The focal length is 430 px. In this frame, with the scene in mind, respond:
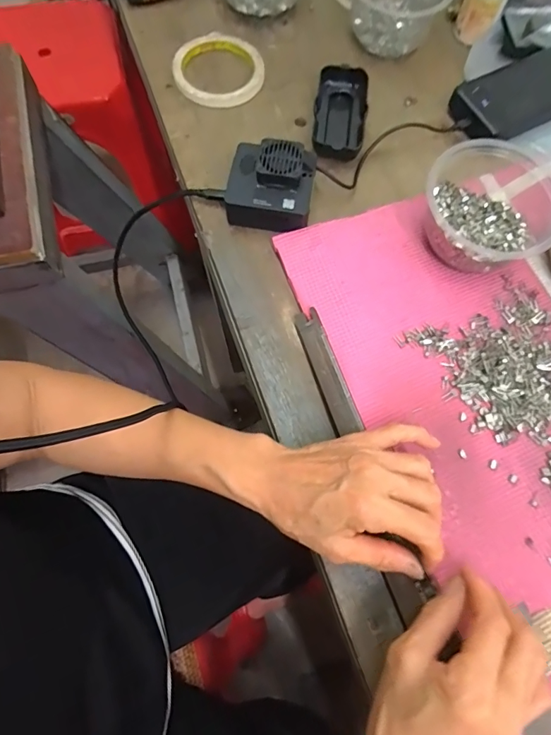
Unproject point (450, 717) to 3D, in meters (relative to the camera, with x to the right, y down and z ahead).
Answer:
(0.091, 0.180, 0.223)

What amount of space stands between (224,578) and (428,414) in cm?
34.4

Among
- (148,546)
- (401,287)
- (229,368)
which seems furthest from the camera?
(229,368)

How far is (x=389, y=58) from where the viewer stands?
0.48m

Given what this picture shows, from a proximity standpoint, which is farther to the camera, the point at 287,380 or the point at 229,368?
the point at 229,368

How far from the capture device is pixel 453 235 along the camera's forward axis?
362mm

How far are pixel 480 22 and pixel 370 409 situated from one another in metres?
0.46

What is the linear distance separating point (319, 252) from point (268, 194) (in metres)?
0.07

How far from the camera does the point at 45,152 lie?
0.64 m

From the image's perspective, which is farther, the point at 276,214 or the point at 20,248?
the point at 20,248

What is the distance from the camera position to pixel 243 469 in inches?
12.10

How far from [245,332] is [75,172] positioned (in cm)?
51.2

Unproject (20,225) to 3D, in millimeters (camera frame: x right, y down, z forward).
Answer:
(-261, -146, 454)

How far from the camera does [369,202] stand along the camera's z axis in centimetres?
44.2

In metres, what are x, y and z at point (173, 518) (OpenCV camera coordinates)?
(-0.126, 0.188, 0.550)

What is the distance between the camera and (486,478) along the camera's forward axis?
1.111 feet

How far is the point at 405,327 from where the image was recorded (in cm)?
37.6

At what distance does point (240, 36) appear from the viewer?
0.49m

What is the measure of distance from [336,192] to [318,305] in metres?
0.14

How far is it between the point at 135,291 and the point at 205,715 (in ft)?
3.11

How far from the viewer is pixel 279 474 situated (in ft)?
0.99

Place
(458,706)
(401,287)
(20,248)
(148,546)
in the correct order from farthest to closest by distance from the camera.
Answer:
(148,546), (20,248), (401,287), (458,706)
